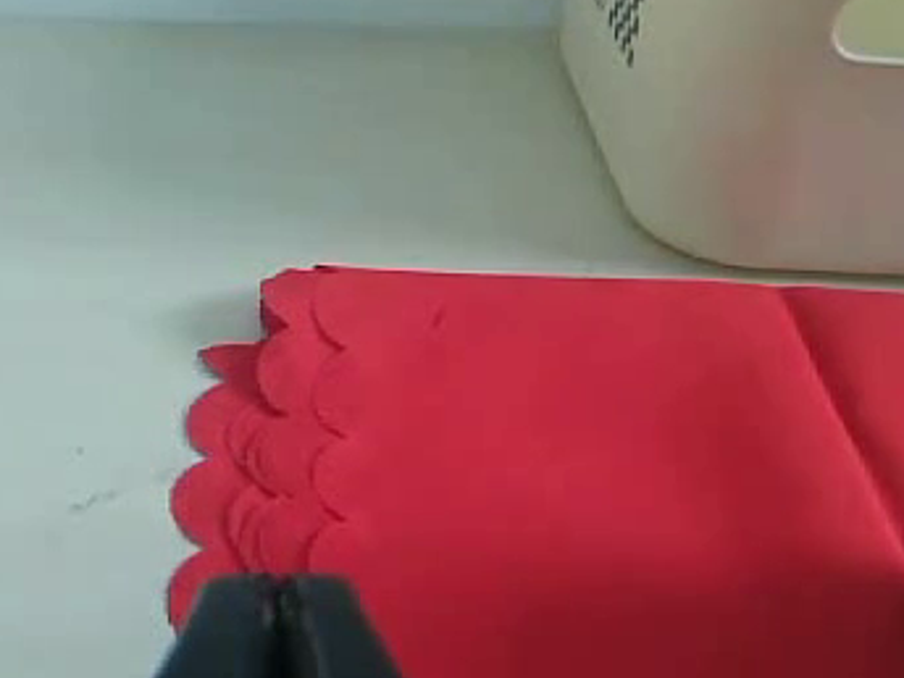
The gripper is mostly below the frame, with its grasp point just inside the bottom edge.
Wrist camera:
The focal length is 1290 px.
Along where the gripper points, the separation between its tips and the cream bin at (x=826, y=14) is 33.4 centimeters.
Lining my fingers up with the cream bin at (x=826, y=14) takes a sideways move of 18.0 centimeters to the right.
